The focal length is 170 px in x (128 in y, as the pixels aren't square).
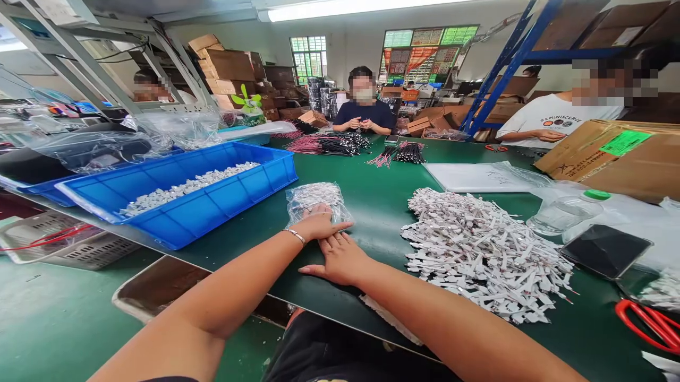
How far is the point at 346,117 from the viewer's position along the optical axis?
1.201m

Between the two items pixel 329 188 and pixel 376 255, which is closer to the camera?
pixel 329 188

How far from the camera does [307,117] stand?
2573 mm

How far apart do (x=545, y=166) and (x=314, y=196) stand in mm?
960

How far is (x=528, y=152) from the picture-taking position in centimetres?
92.6

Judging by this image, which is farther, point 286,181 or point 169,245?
point 286,181

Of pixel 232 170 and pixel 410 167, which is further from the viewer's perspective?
pixel 410 167

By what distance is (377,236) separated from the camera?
0.686 metres

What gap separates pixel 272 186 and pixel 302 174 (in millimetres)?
186

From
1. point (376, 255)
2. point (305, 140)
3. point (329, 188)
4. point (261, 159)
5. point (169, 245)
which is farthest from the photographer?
point (305, 140)

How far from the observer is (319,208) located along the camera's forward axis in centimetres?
45.0

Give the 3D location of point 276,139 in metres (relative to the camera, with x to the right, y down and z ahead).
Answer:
(-0.455, -0.426, 1.072)

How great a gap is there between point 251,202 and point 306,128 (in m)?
0.934

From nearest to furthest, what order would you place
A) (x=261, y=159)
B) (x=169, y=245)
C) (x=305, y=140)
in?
1. (x=169, y=245)
2. (x=261, y=159)
3. (x=305, y=140)

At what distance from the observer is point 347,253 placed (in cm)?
31.0

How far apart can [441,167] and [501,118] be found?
1.787m

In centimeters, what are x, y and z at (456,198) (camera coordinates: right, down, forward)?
(27.0, 3.3, 40.8)

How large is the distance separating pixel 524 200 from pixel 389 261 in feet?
1.925

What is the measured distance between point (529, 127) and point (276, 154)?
4.706 ft

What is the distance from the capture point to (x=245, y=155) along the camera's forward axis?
2.092 ft

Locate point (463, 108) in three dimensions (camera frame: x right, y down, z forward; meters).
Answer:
(2.672, -2.443, 3.793)

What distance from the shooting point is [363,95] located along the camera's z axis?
40.06 inches

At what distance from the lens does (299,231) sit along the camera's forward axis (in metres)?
0.318
